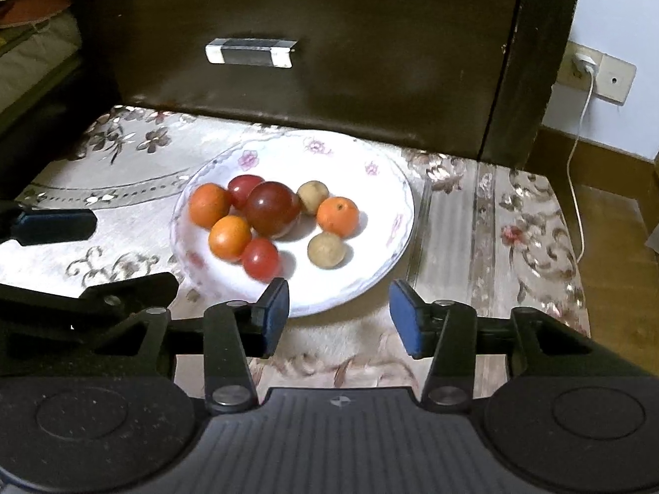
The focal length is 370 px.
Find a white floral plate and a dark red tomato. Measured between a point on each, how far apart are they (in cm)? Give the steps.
White floral plate: pixel (358, 172), depth: about 31.0 cm
Dark red tomato: pixel (261, 257), depth: about 23.8 cm
Gap in the image plane: about 9.0 cm
Depth gap = 31.0 - 23.8 = 7.2 cm
Total distance = sqrt(gap in the image plane^2 + depth gap^2) = sqrt(9.0^2 + 7.2^2) = 11.5 cm
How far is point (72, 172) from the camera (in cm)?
34.4
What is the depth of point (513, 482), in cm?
3.4
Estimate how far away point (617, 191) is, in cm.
69.8
